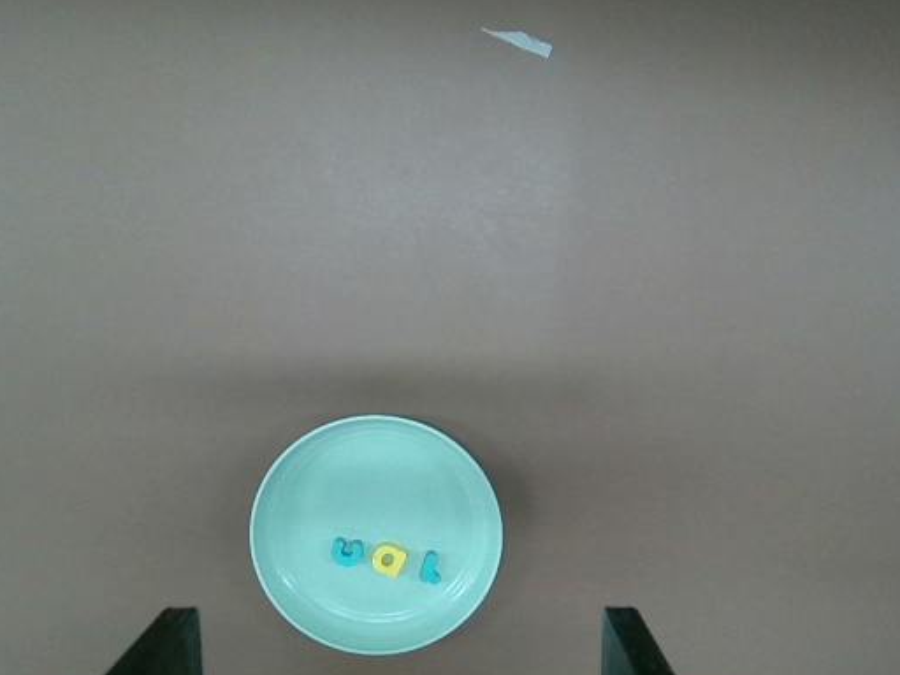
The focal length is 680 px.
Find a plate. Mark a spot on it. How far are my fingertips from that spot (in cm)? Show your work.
Where the fingertips would meet: at (403, 622), depth: about 16.4 cm
Plate: at (377, 528), depth: about 55.5 cm
Ahead = object depth - fingertip depth = 55.5 - 16.4 = 39.1 cm
Right of the fingertips: about -4.6 cm
Down from the fingertips: about 7.1 cm
Straight-line distance = sqrt(ahead^2 + right^2 + down^2) = sqrt(39.1^2 + (-4.6)^2 + 7.1^2) = 40.0 cm
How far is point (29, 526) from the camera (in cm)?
55.2
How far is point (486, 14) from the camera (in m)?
0.507
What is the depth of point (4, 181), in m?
0.513
